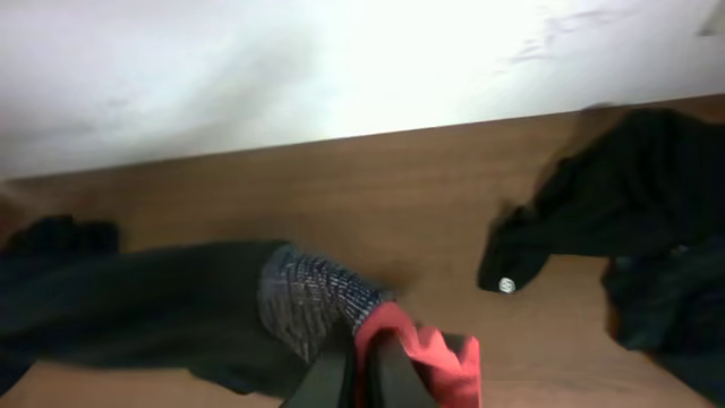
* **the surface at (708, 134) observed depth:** 18.3 inches
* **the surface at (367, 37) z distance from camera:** 19.4 inches
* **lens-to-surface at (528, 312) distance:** 19.5 inches
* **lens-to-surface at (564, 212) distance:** 19.7 inches
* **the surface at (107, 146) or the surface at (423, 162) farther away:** The surface at (107, 146)
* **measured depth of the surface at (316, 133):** 27.0 inches
